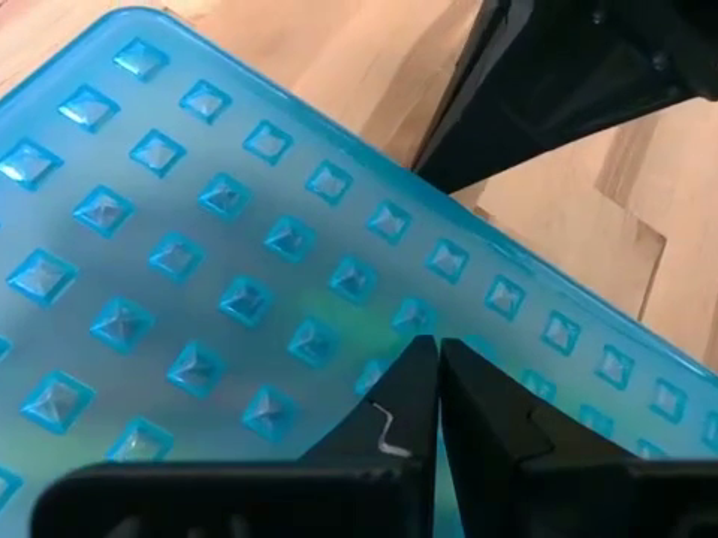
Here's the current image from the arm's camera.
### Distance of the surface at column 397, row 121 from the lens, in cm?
19.3

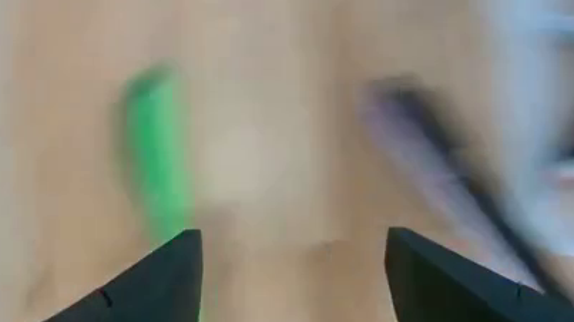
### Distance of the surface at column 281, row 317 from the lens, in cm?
19.1

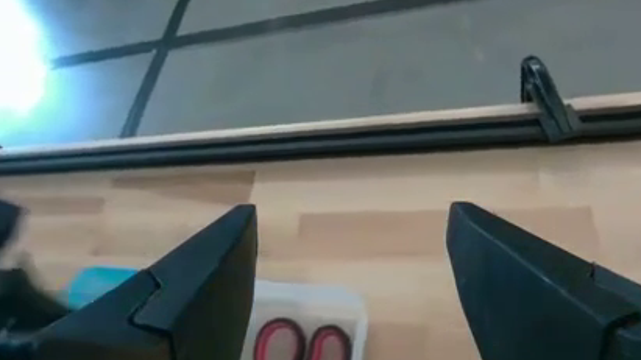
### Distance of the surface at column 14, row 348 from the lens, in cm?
3.5

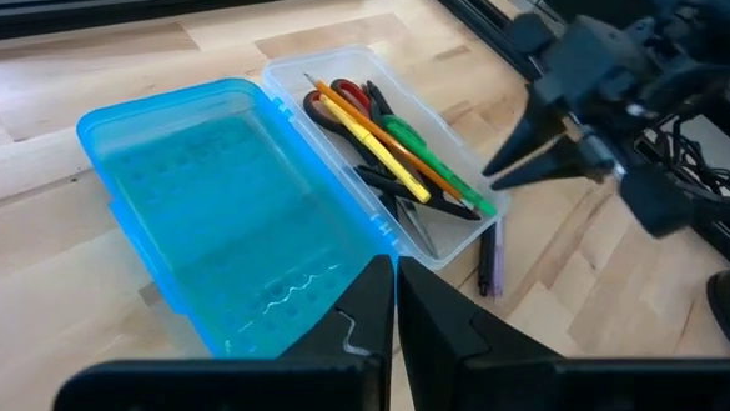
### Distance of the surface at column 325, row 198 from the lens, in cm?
32.0

